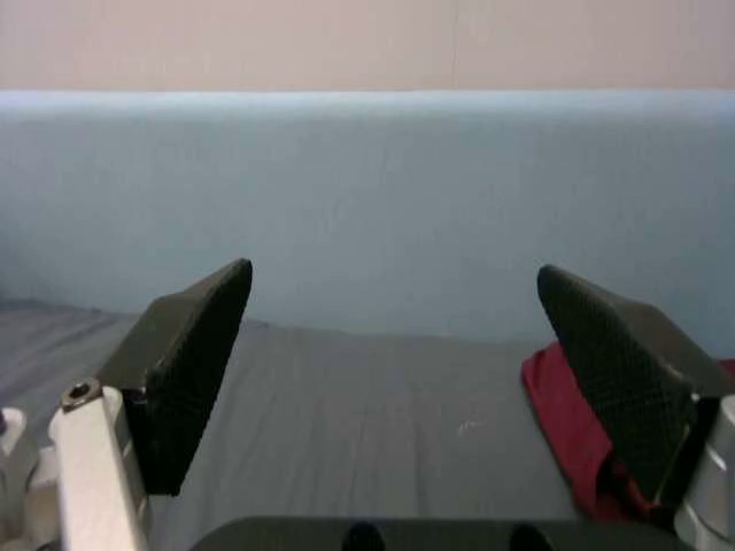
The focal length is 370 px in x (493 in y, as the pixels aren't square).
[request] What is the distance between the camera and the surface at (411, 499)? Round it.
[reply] 40 cm
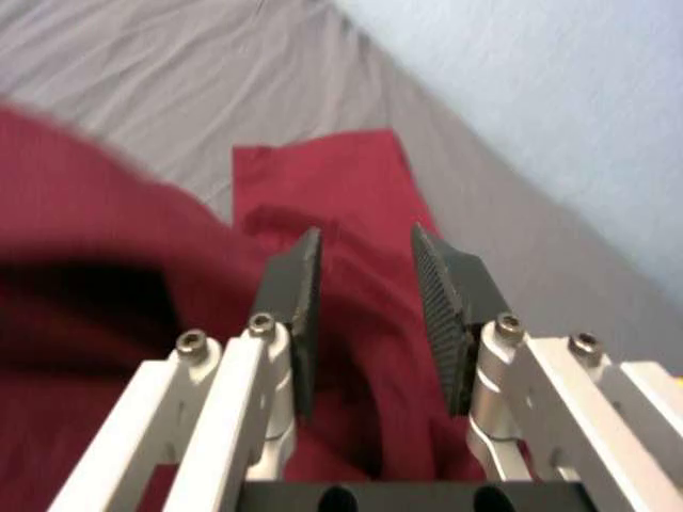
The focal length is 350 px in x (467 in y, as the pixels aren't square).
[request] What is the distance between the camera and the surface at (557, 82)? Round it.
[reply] 41 cm
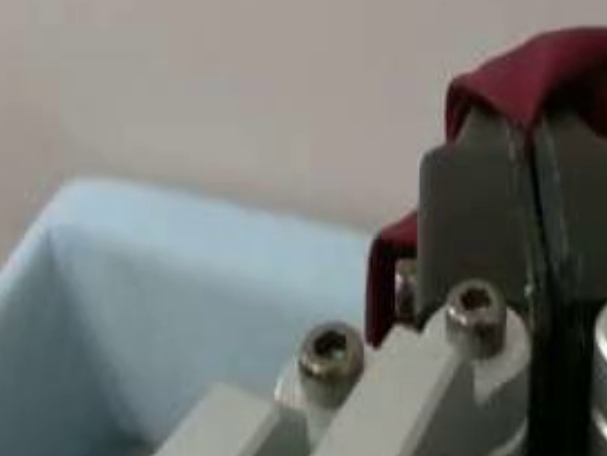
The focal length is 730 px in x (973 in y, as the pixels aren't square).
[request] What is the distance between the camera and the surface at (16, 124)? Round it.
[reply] 170 cm
